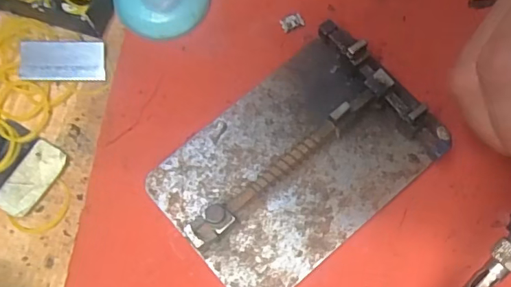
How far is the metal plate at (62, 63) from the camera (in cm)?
22.4
